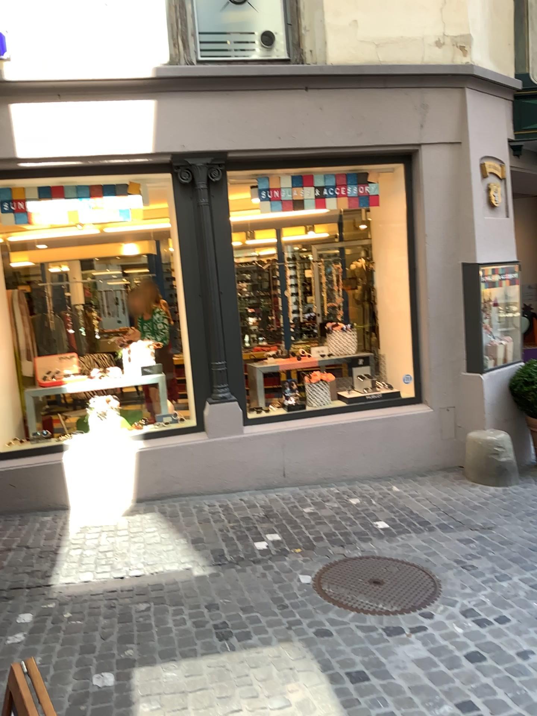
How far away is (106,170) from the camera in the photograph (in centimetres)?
465

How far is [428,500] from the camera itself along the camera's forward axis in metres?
4.73

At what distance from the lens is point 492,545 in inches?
153

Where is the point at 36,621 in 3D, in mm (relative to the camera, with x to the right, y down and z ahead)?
(-1220, 1386, 3123)

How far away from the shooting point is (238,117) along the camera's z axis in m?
4.73

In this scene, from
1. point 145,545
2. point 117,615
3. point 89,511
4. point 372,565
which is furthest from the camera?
point 89,511

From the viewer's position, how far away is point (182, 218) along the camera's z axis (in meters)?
4.83

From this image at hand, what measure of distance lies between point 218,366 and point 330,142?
81.5 inches

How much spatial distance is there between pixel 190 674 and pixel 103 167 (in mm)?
3589

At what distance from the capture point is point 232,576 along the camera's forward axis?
11.8 feet

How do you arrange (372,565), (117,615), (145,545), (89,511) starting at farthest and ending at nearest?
(89,511) > (145,545) > (372,565) > (117,615)

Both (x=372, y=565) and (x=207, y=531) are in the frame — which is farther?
(x=207, y=531)

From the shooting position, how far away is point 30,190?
4574 mm

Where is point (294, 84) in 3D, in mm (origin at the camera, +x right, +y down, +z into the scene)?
(193, -2181, 4789)

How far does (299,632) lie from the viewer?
9.62ft

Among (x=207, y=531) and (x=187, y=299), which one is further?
(x=187, y=299)

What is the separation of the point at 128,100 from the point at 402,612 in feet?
13.0

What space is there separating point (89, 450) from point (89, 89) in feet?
9.06

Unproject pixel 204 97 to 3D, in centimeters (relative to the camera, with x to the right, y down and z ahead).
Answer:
(-51, -201, 464)

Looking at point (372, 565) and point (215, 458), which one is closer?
point (372, 565)

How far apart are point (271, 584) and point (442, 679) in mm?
1183

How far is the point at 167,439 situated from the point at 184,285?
1276mm

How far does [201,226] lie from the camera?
15.9ft
